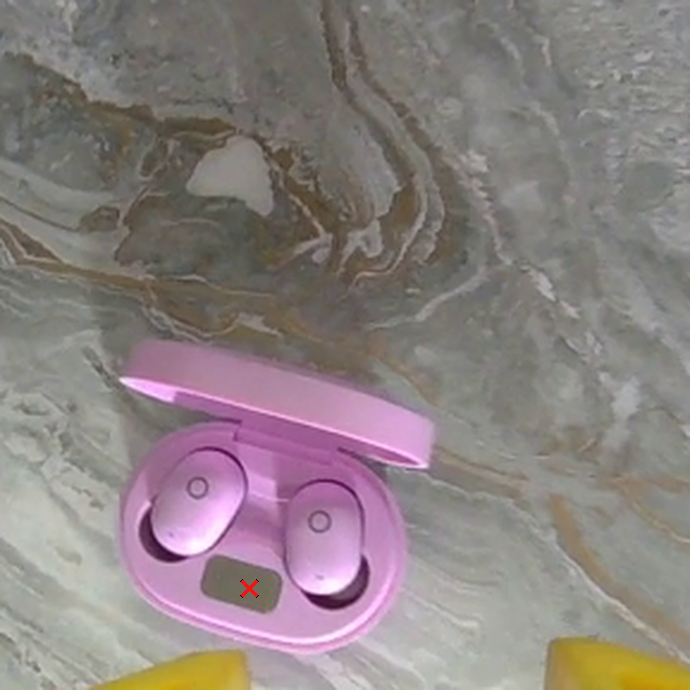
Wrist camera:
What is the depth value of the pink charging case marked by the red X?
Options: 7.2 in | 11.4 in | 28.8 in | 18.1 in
7.2 in
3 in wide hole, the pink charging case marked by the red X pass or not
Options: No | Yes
Yes
